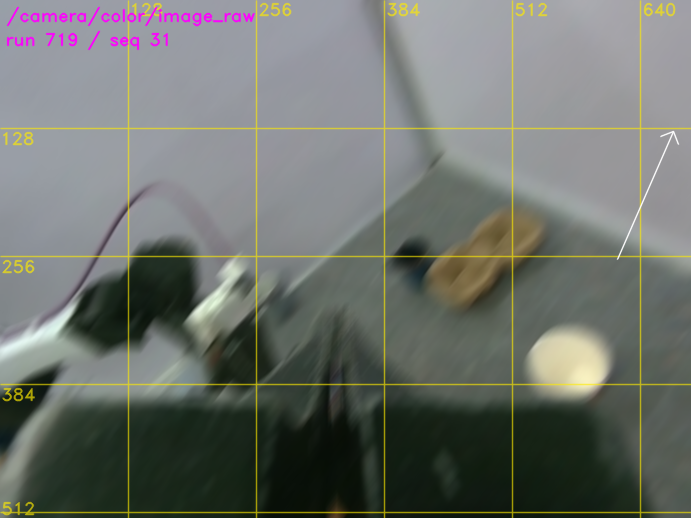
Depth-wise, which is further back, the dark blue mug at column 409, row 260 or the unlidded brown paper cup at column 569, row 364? dark blue mug
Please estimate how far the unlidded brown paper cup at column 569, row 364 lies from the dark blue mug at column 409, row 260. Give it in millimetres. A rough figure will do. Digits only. 360
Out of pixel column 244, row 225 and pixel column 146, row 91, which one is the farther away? pixel column 244, row 225
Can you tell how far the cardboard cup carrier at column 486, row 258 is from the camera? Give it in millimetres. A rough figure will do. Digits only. 735
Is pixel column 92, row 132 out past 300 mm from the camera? yep
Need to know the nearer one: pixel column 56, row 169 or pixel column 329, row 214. pixel column 56, row 169
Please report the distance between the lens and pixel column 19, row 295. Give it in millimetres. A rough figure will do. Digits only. 783
